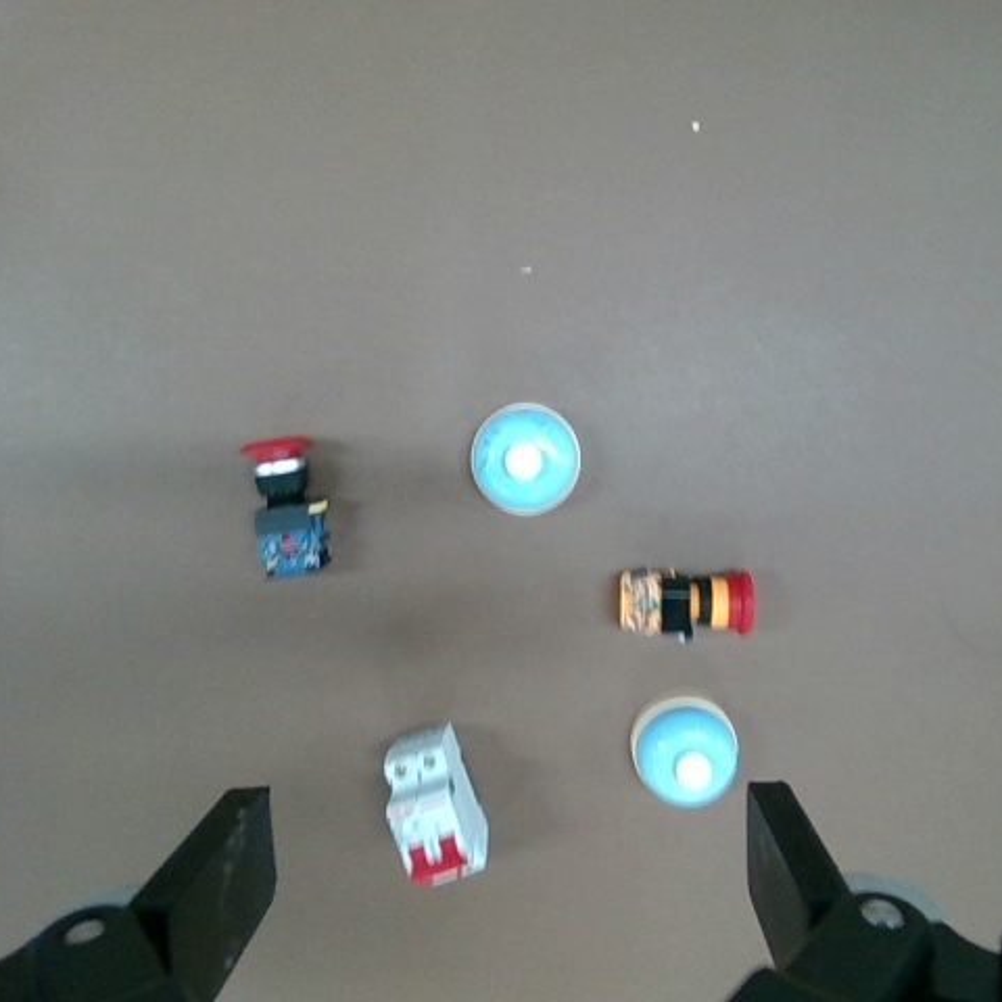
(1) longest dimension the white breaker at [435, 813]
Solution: At full length, the white breaker at [435, 813] measures close to 8.6 cm.
